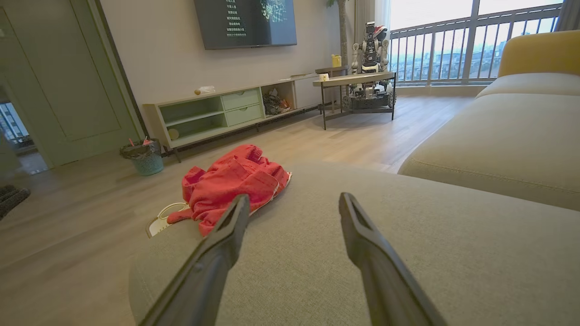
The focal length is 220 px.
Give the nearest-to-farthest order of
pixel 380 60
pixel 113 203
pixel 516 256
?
pixel 516 256
pixel 113 203
pixel 380 60

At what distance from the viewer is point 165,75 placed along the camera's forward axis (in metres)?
1.932

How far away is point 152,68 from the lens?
186.4 cm

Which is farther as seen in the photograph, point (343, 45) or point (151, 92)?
point (343, 45)

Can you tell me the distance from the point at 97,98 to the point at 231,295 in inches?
100.96

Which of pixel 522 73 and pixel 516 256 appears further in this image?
pixel 522 73

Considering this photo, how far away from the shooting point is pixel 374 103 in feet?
8.316

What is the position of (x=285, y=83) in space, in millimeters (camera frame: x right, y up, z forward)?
(-47, 875, 2509)

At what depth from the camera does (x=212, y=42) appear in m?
2.035

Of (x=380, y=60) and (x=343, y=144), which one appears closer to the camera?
(x=343, y=144)

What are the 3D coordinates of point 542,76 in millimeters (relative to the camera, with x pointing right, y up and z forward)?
(1663, 563, 1398)

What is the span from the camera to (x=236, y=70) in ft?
7.586

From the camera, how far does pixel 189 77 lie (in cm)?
205.4

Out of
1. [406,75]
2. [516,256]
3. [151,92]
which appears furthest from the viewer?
[406,75]

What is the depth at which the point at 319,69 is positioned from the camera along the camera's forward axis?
108.01 inches

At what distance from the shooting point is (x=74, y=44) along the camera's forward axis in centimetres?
182.7

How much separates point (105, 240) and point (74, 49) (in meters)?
1.845

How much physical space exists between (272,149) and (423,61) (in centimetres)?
253.5

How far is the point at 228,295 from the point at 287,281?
7.0cm

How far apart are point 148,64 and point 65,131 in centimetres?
99.7

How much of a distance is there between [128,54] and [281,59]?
1.502m

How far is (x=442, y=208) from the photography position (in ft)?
1.102

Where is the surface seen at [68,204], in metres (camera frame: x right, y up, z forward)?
(-1.480, -0.287, 1.450)
